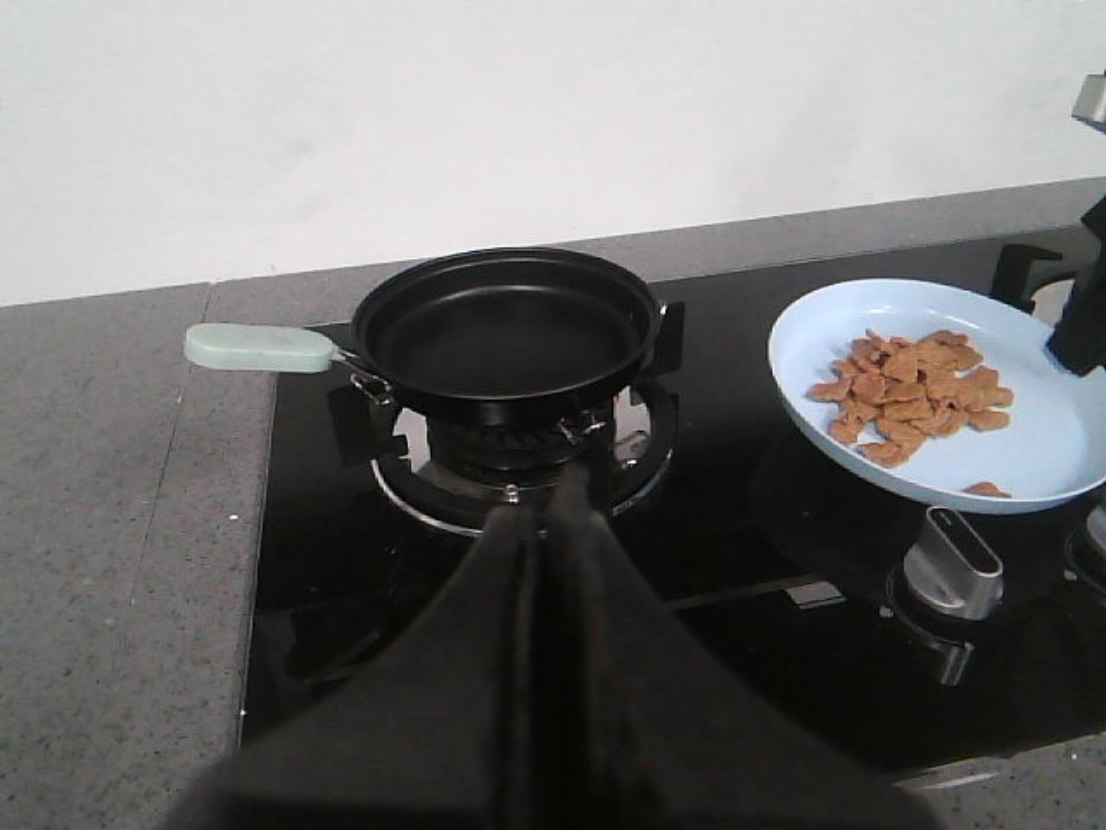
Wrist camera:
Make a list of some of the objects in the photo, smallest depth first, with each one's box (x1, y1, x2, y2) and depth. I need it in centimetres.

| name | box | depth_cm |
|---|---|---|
| black gas stove | [242, 239, 1106, 776] | 41.8 |
| brown food piece | [859, 441, 914, 467] | 45.4 |
| brown food piece | [876, 417, 926, 450] | 46.7 |
| brown food piece | [828, 417, 864, 446] | 46.8 |
| brown food piece | [883, 398, 933, 422] | 47.4 |
| brown food piece | [912, 405, 969, 437] | 47.4 |
| brown food piece | [968, 408, 1011, 431] | 47.5 |
| black frying pan | [185, 249, 662, 425] | 47.8 |
| brown food piece | [925, 368, 961, 399] | 48.1 |
| brown food piece | [883, 380, 926, 403] | 48.2 |
| brown food piece | [838, 398, 880, 424] | 48.2 |
| brown food piece | [850, 374, 887, 405] | 48.6 |
| brown food piece | [807, 377, 852, 403] | 49.0 |
| brown food piece | [881, 349, 919, 384] | 49.1 |
| brown food piece | [916, 341, 957, 370] | 50.0 |
| brown food piece | [949, 344, 983, 370] | 50.4 |
| brown food piece | [919, 330, 969, 346] | 51.5 |

